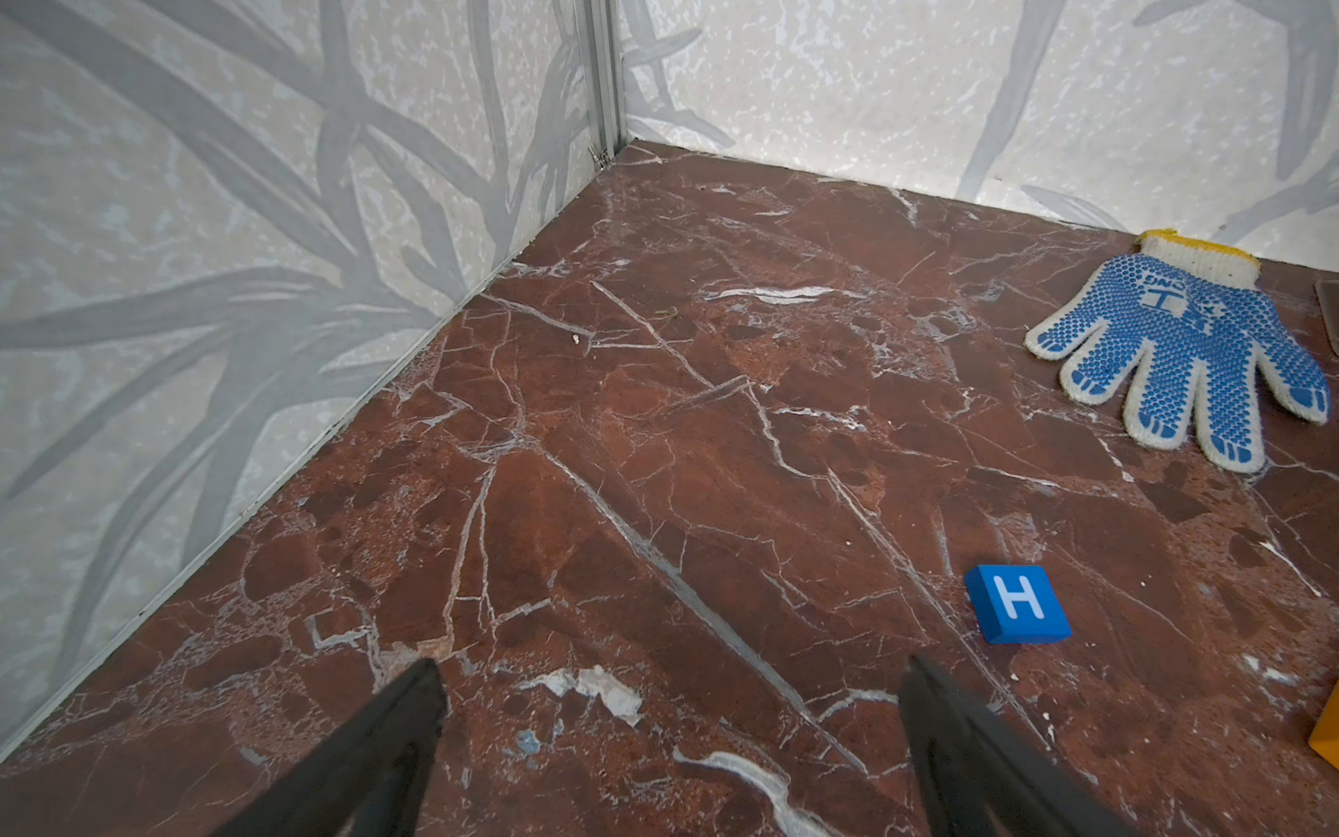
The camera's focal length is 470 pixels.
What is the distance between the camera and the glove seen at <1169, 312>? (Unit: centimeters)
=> 33.0 centimeters or so.
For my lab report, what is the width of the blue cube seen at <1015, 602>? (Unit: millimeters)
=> The blue cube seen at <1015, 602>: about 35 millimeters.
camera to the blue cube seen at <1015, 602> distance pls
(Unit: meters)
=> Estimated at 0.210 meters.
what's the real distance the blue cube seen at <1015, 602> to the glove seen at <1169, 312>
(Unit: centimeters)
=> It comes to 27.4 centimeters.
